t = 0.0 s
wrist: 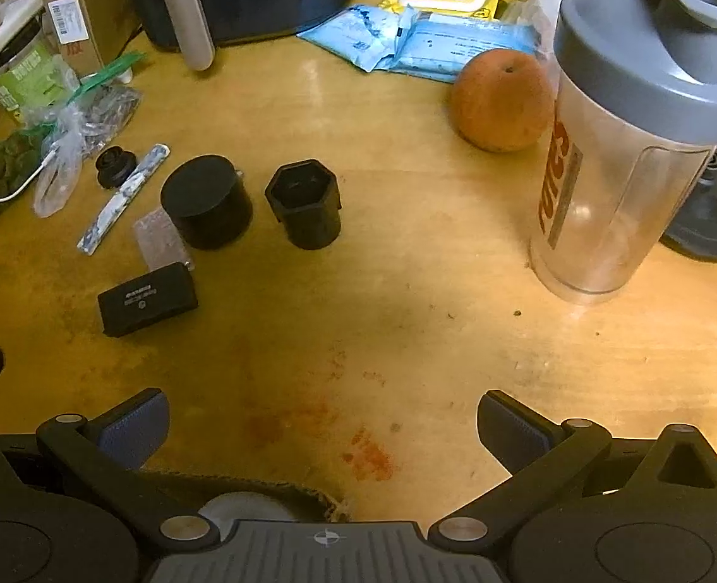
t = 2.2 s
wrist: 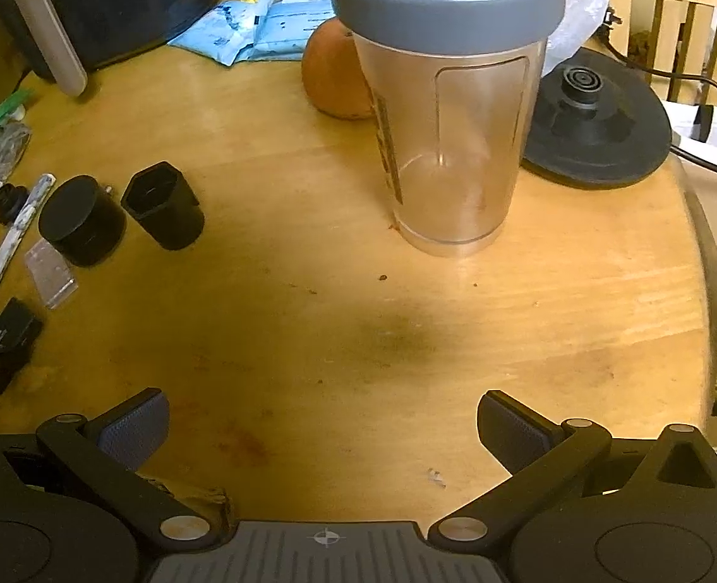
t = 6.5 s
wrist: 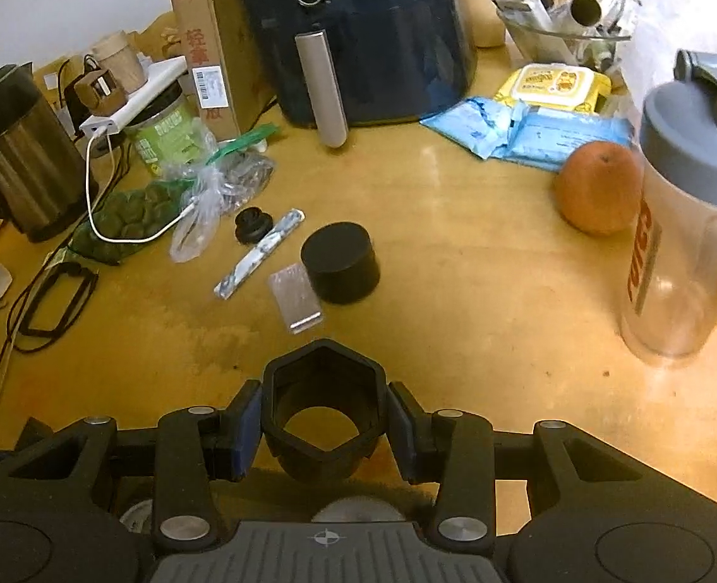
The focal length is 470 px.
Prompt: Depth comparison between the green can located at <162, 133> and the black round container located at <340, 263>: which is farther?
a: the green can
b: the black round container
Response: a: the green can

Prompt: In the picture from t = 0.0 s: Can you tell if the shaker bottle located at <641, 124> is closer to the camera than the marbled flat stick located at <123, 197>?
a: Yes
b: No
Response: a: Yes

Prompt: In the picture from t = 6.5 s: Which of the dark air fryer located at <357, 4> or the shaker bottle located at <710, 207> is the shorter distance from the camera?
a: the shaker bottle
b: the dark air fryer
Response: a: the shaker bottle

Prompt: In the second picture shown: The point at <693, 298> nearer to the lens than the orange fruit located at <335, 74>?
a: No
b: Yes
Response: b: Yes

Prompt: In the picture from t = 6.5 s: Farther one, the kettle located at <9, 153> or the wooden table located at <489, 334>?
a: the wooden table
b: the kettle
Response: b: the kettle

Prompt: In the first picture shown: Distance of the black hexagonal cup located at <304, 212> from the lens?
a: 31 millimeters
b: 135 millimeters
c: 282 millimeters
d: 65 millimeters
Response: c: 282 millimeters

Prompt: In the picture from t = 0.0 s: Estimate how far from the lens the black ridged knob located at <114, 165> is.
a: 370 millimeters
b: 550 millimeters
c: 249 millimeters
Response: a: 370 millimeters

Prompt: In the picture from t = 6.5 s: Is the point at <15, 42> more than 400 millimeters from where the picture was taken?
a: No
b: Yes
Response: b: Yes

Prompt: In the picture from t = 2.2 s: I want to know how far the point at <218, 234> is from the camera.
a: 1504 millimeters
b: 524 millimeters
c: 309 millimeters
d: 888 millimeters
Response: c: 309 millimeters

